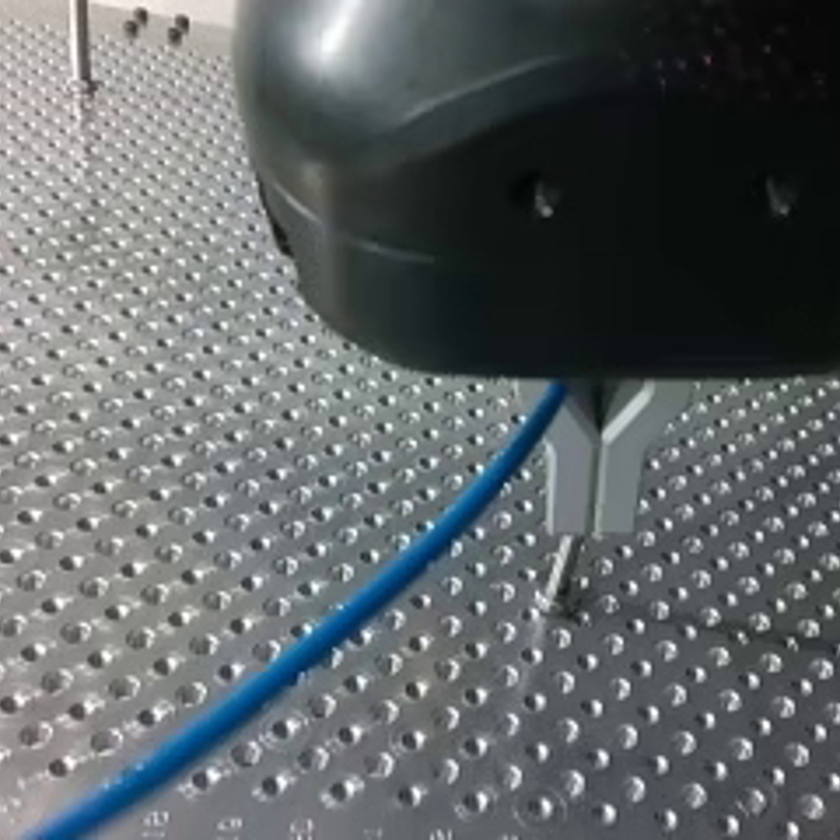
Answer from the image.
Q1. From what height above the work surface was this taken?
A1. About 27.9 cm.

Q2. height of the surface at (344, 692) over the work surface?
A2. About 0.0 cm.

